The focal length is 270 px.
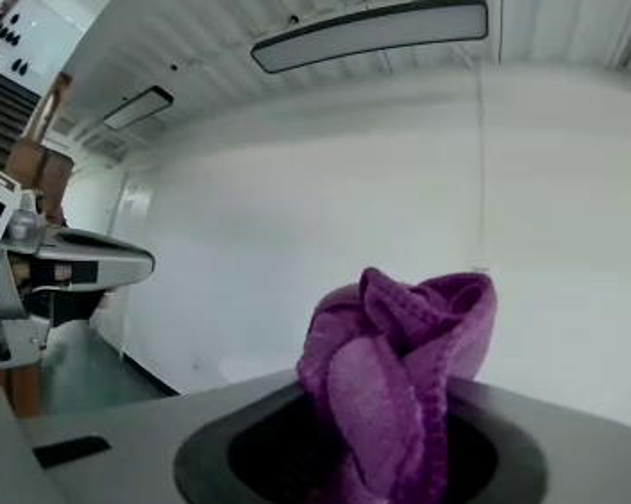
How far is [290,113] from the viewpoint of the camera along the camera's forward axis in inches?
75.80

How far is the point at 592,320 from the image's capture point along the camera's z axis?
79.3cm

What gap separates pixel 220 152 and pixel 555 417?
252.9 centimetres

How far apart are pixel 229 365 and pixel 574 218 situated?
213.5 cm

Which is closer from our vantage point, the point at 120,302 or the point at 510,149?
the point at 510,149

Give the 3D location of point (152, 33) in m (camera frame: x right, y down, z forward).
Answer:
(-1.264, -1.564, 1.545)

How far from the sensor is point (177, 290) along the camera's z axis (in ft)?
7.066

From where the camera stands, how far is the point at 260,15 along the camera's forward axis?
134.1cm

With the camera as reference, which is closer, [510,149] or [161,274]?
[510,149]

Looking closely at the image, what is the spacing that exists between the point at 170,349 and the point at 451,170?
2395 mm

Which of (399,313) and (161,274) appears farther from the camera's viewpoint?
(161,274)

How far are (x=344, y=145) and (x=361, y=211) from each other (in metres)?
0.478

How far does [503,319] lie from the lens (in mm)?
1002

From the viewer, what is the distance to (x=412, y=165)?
1365mm

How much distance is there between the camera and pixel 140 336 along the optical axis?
2.360 meters

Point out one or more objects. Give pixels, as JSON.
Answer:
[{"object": "cloth", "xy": [394, 383]}]

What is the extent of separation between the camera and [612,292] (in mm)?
762

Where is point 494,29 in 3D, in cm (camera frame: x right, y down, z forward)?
(93.4, -123.2, 100.8)
